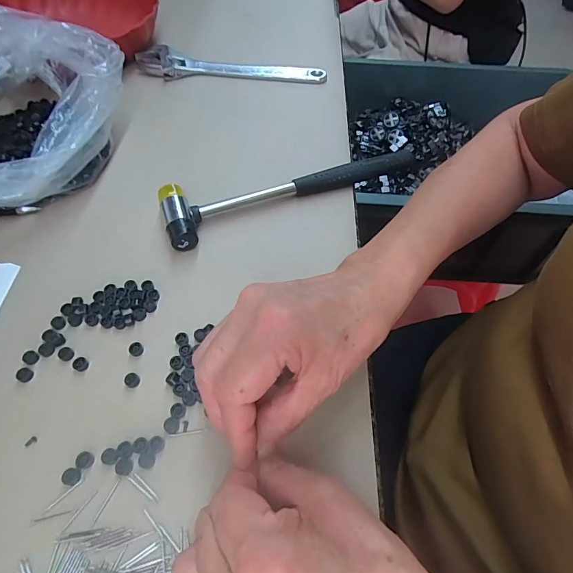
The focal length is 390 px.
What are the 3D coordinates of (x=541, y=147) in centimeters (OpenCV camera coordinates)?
(18.8, -10.3, 27.5)

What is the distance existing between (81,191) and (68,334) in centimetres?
15.4

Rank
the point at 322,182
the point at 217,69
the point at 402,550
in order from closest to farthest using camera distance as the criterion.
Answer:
the point at 402,550, the point at 322,182, the point at 217,69

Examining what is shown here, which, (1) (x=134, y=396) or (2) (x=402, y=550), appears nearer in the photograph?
(2) (x=402, y=550)

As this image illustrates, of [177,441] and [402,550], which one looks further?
[177,441]

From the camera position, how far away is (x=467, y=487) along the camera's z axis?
0.261 m

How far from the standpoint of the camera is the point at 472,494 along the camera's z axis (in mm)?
258

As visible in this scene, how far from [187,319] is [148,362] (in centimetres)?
4.0

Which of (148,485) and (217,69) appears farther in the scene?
(217,69)

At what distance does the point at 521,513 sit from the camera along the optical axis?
8.91 inches

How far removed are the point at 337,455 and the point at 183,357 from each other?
12.1 cm

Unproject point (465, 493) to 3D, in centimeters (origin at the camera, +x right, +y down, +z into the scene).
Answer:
(11.7, 13.4, 26.2)

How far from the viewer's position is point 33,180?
12.58 inches

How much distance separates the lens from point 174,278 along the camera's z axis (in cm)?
32.0

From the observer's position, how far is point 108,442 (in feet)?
0.828

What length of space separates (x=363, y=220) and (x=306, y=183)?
136 mm

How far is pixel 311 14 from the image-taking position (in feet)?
1.995

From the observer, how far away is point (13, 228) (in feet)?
1.139

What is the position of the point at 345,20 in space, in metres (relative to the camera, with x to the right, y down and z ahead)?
(0.165, -0.744, 1.034)

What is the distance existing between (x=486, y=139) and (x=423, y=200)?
0.283 ft

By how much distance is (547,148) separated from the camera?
0.270 meters

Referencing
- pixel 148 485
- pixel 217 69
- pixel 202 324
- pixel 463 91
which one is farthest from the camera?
pixel 463 91

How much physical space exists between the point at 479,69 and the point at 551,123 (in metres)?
0.482
